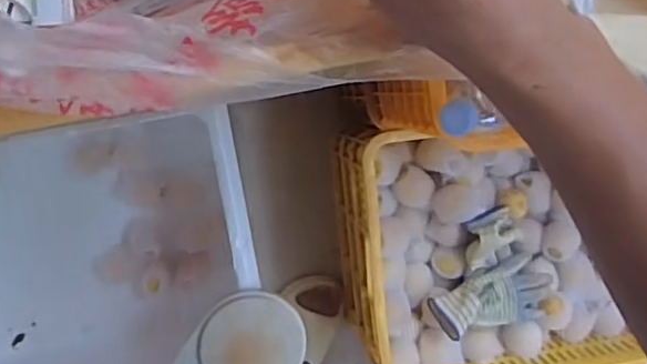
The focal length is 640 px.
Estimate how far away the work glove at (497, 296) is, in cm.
100.4
